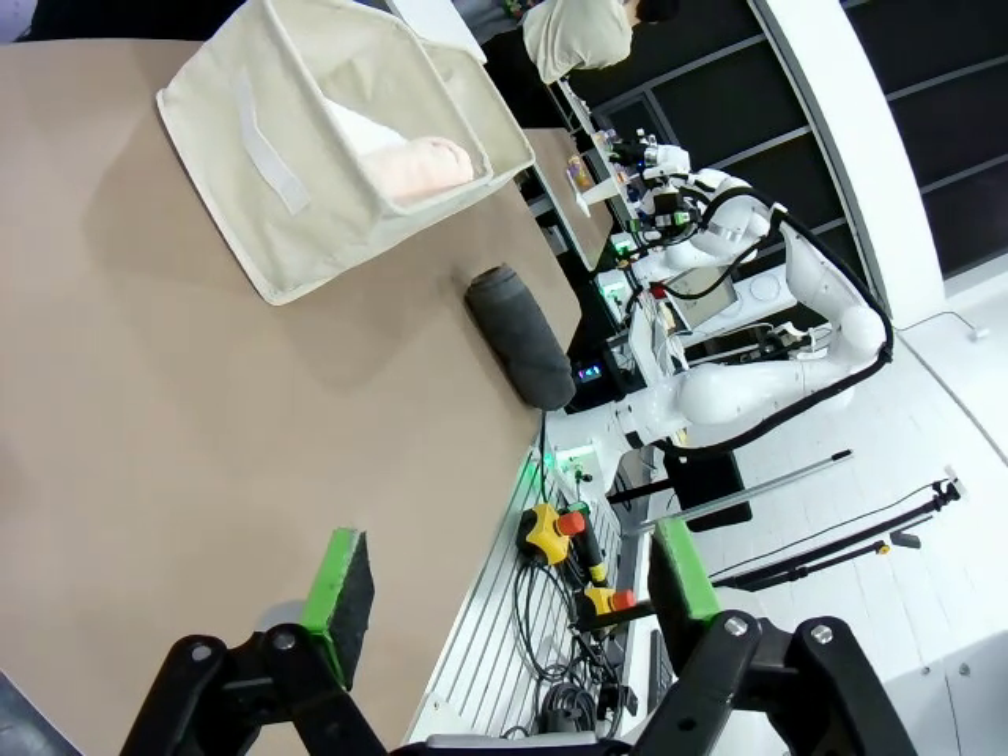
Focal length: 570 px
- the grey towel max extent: 0.21 m.
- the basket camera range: 0.35 m.
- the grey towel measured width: 0.09 m.
